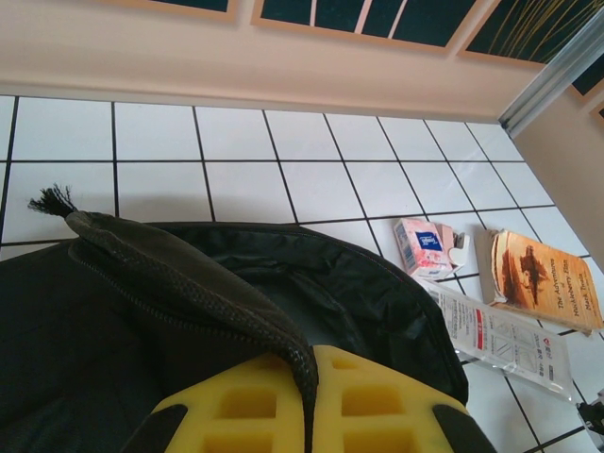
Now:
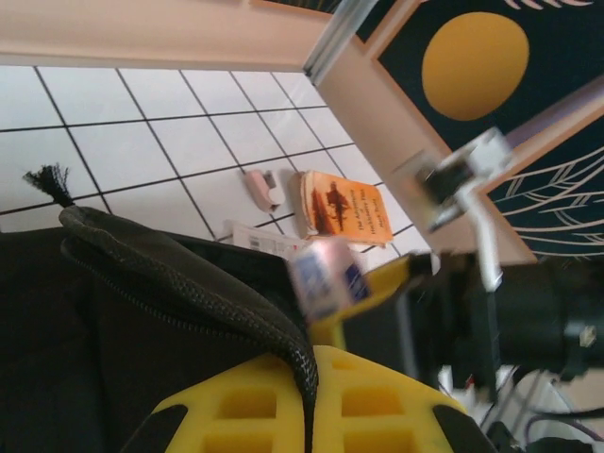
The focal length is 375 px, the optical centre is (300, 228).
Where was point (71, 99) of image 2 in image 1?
[285, 138]
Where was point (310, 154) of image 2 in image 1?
[501, 211]
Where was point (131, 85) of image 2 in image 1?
[334, 128]
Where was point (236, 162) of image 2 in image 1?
[422, 211]
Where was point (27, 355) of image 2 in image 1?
[228, 361]
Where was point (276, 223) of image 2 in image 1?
[459, 281]
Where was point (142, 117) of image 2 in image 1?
[340, 158]
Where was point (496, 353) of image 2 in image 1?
moved
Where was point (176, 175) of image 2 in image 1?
[363, 215]
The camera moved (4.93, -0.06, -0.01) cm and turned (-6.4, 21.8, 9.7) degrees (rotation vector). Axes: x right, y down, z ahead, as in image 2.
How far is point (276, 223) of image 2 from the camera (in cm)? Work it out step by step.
Match in image 1: (459, 281)
Lens distortion: small
Corrected for the turn = (459, 281) rotated by (6.4, -21.8, -9.7) degrees = (310, 222)
Disparity in x = 310 − 276 = 34 px
Pixels from centre = 310 − 300 = 10 px
Depth = (focal length × move right − pixels from centre × move ahead) / disparity = (375 × 4.93 − 10 × (-0.01)) / 34 = (1848.75 − (-0.1)) / 34 = 1848.85 / 34 = 54.4 cm
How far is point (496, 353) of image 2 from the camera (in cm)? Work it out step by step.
Match in image 1: it moved, so can't triangulate
Depth by eye ≈ 18.1 cm
